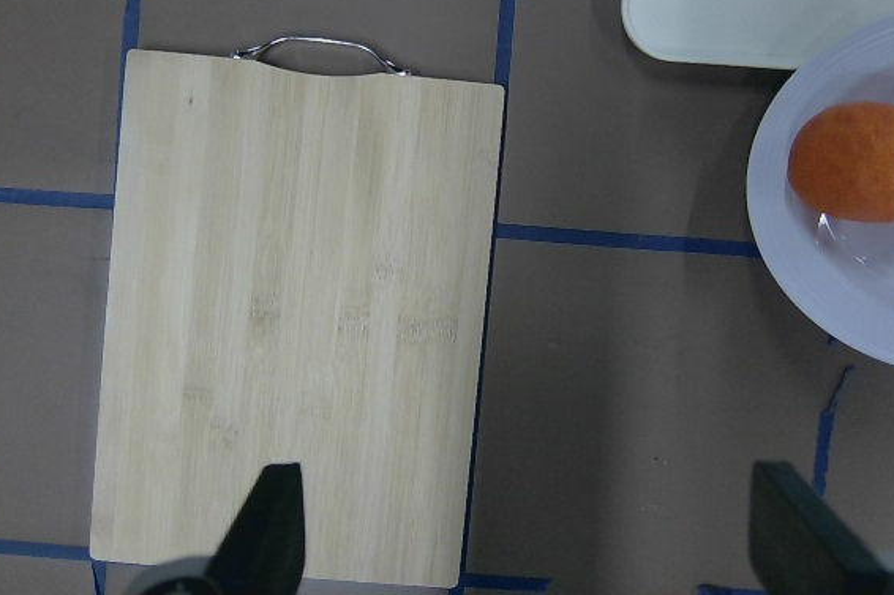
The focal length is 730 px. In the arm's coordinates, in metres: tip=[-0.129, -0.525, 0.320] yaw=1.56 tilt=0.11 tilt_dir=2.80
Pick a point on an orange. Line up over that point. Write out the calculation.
Orange: at (861, 157)
Spot straight below the gripper: (470, 304)
Gap right in the picture ≈ 0.220 m
Gap up in the picture ≈ 0.086 m
Picture right, in the arm's axes = (cos(yaw), sin(yaw)) = (cos(1.56), sin(1.56)) = (0.011, 1.000)
Picture up, in the arm's axes = (-sin(yaw), cos(yaw)) = (-1.000, 0.011)
Move = gap right · picture right + gap up · picture up = 0.220 · (0.011, 1.000) + 0.086 · (-1.000, 0.011) = (-0.084, 0.221) m
New position = tip + move = (-0.129, -0.525) + (-0.084, 0.221) = (-0.213, -0.304) m
Distance to move = √((-0.084)² + 0.221²) = 0.236 m
Lined up to begin with (within 0.02 m)? 0.236 ≥ 0.02, so no
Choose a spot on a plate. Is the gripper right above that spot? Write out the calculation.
Plate: at (882, 286)
Spot straight below the gripper: (470, 304)
Gap right in the picture ≈ 0.273 m
Gap up in the picture ≈ 0.005 m
Picture right, in the arm's axes = (cos(yaw), sin(yaw)) = (cos(1.56), sin(1.56)) = (0.011, 1.000)
Picture up, in the arm's axes = (-sin(yaw), cos(yaw)) = (-1.000, 0.011)
Move = gap right · picture right + gap up · picture up = 0.273 · (0.011, 1.000) + 0.005 · (-1.000, 0.011) = (-0.002, 0.273) m
New position = tip + move = (-0.129, -0.525) + (-0.002, 0.273) = (-0.131, -0.252) m
Distance to move = √((-0.002)² + 0.273²) = 0.273 m
Lined up (within 0.02 m)? 0.273 ≥ 0.02, so no
